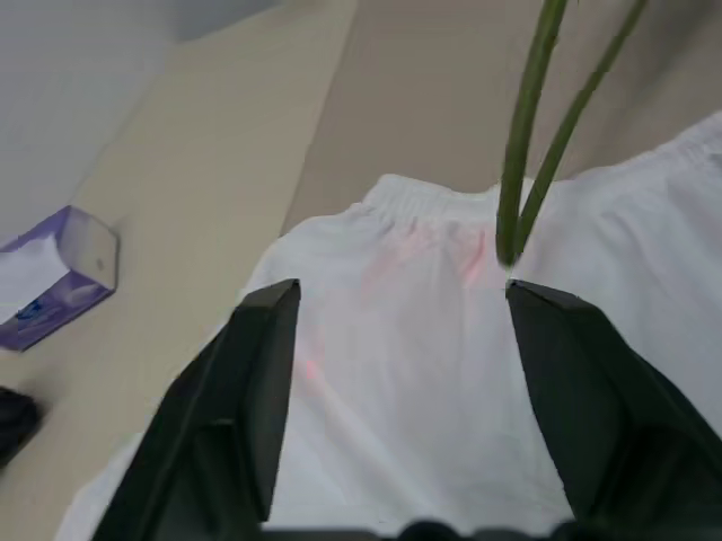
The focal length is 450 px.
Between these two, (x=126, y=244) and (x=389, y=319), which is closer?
(x=389, y=319)

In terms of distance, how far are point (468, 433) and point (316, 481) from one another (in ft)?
0.247

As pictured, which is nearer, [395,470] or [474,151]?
[395,470]

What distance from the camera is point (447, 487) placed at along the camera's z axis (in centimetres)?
19.0

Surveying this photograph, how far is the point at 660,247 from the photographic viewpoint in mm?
213

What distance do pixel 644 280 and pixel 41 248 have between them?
0.453 meters

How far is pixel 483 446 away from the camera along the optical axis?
0.639 feet

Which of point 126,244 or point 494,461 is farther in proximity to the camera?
point 126,244

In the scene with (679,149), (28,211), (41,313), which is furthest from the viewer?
(28,211)

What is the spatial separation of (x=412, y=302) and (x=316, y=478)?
0.340ft

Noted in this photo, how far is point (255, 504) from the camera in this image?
72 mm

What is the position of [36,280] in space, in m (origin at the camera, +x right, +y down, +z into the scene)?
(-0.272, 0.007, 0.375)

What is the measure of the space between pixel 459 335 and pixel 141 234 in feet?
1.193

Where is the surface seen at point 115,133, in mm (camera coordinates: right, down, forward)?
(-355, -205, 649)

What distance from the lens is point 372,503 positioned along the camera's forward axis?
0.639 feet

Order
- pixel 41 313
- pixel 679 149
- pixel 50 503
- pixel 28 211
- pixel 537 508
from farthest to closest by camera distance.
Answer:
1. pixel 28 211
2. pixel 41 313
3. pixel 50 503
4. pixel 679 149
5. pixel 537 508

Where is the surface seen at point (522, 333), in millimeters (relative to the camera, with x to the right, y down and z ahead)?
(38, 14, 100)

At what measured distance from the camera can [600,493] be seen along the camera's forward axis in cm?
7.1

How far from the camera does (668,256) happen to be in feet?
0.688

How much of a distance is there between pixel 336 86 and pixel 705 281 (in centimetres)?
38.5

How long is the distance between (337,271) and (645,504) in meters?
0.227

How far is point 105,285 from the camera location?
403 millimetres

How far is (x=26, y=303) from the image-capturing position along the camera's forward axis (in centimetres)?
37.7
